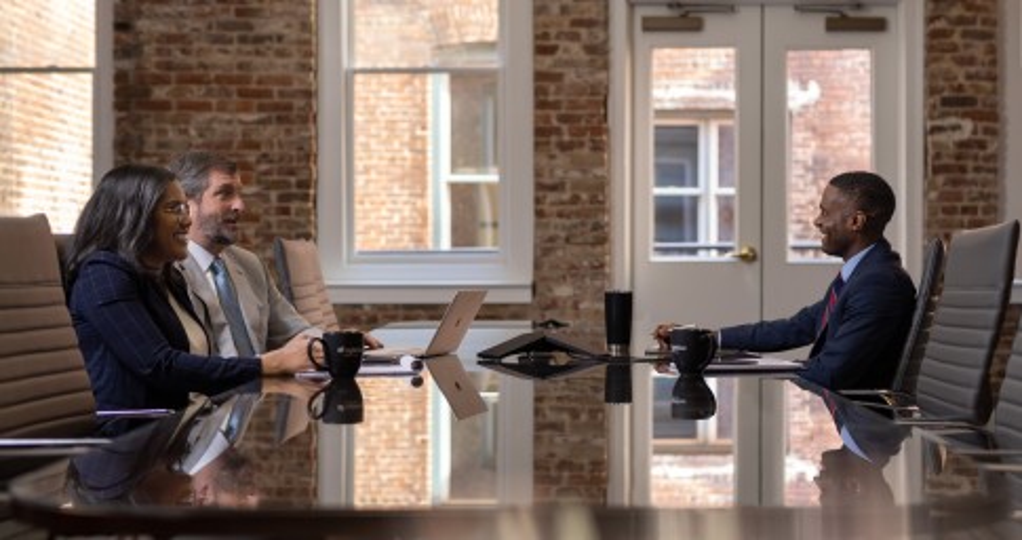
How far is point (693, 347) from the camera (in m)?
3.609
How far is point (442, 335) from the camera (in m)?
4.152
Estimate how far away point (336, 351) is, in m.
3.369
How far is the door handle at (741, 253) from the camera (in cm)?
817.2
